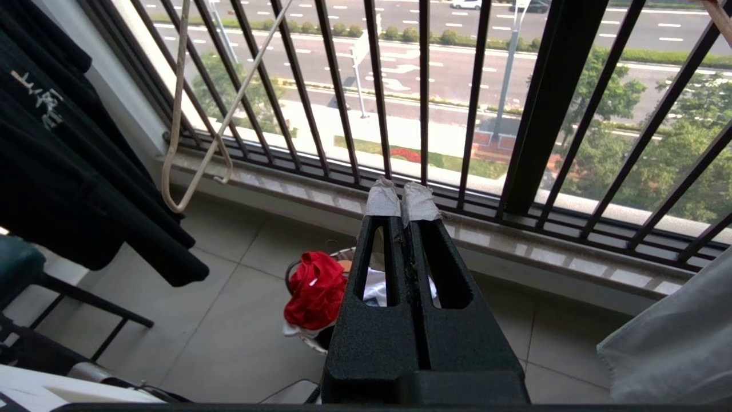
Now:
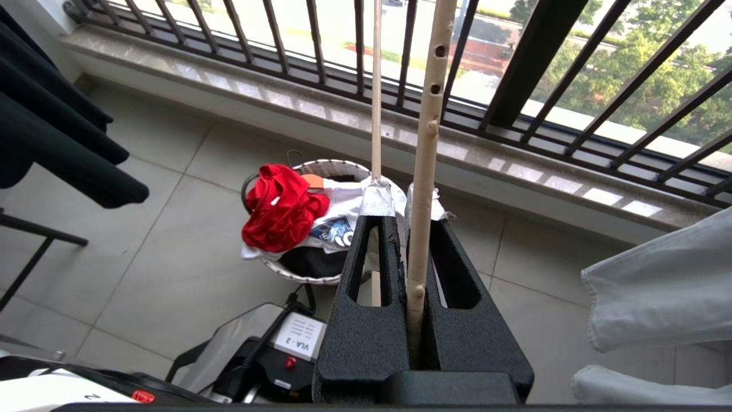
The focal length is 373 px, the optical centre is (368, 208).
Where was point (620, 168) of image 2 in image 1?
[637, 249]
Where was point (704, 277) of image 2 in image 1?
[698, 342]
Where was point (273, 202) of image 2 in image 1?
[311, 283]
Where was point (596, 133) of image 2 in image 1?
[604, 215]
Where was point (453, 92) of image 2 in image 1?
[469, 186]
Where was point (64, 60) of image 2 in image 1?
[157, 173]
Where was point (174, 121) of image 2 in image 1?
[235, 219]
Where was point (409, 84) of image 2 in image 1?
[431, 181]
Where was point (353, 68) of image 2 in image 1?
[382, 170]
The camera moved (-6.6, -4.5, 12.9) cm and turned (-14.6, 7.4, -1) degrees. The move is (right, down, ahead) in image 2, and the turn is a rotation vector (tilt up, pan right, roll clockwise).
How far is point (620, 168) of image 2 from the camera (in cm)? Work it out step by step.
Match in image 1: (637, 249)
Lens distortion: small
With the camera's turn undone = (637, 249) rotated by (14.6, -7.4, 1) degrees = (570, 158)
Parallax in x = 570 − 620 = -50 px
Pixels from centre = 570 − 368 = 202 px
Depth = (focal length × move right − pixels from centre × move ahead) ÷ parallax = (373 × (-6.6) − 202 × 12.9) ÷ (-50) = (-2461.8 − 2605.8) ÷ (-50) = -5067.6 ÷ (-50) = 101.4 cm
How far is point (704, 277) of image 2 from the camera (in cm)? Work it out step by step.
Match in image 1: (698, 342)
Lens distortion: small
With the camera's turn undone = (698, 342) rotated by (14.6, -7.4, 1) degrees = (605, 239)
Parallax in x = 605 − 704 = -99 px
Pixels from centre = 605 − 368 = 237 px
Depth = (focal length × move right − pixels from centre × move ahead) ÷ parallax = (373 × (-6.6) − 237 × 12.9) ÷ (-99) = (-2461.8 − 3057.3) ÷ (-99) = -5519.1 ÷ (-99) = 55.7 cm
